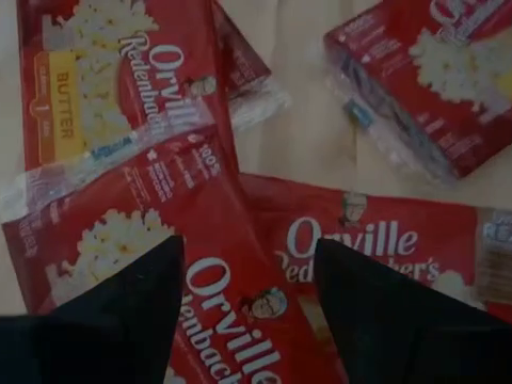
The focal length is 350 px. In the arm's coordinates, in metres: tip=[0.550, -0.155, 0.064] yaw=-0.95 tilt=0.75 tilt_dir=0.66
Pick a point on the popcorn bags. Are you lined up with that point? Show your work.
Popcorn bags: pixel (232, 288)
Spot straight below the gripper: (252, 272)
Error right in the picture: about -0.008 m
Error up in the picture: about -0.006 m
Picture right, in the arm's axes = (cos(yaw), sin(yaw)) = (cos(-0.95), sin(-0.95)) = (0.582, -0.813)
Picture up, in the arm's axes = (-sin(yaw), cos(yaw)) = (0.813, 0.582)
Move = error right * picture right + error up * picture up = -0.008 * (0.582, -0.813) + (-0.006) * (0.813, 0.582) = (-0.010, 0.003) m
Goal = tip + move = (0.550, -0.155) + (-0.010, 0.003) = (0.540, -0.152) m
Distance to move = sqrt((-0.010)^2 + 0.003^2) = 0.010 m
Lined up (within 0.02 m)? 0.010 < 0.02, so yes
